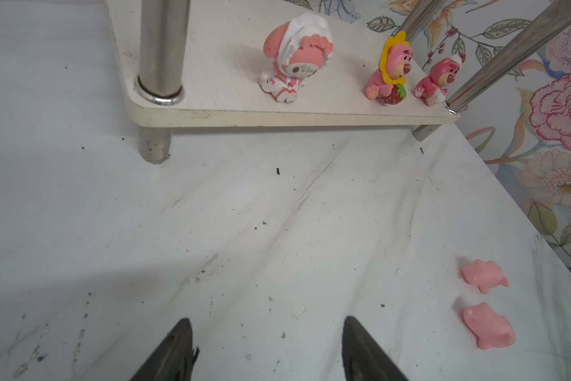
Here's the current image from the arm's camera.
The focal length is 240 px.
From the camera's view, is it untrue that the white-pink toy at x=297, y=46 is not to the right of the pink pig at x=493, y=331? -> no
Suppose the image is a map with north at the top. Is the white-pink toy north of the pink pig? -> yes
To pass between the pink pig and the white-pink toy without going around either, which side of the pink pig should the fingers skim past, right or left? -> left
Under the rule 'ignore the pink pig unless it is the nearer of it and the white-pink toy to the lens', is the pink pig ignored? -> yes
